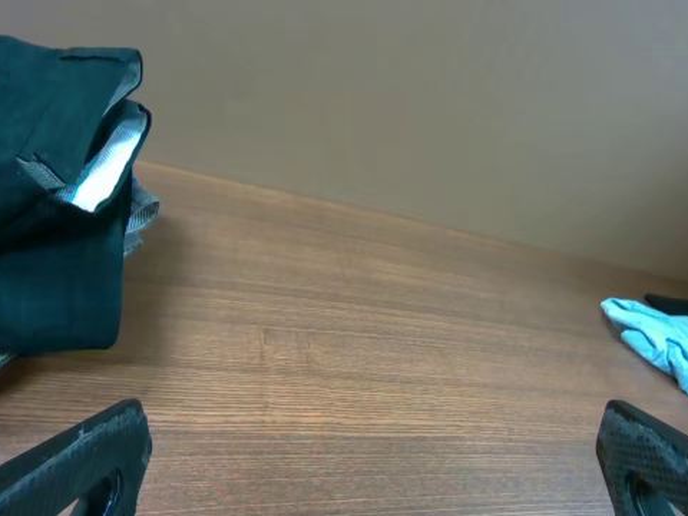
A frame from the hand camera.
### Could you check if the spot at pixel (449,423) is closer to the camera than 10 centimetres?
Nope.

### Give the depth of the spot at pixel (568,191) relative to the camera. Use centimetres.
Estimated at 70.4 centimetres.

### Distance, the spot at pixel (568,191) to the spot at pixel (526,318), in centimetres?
They're about 27.8 centimetres apart.

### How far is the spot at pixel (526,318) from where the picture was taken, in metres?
The camera is 0.538 metres from the spot at pixel (526,318).

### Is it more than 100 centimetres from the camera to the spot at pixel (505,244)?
Nope.

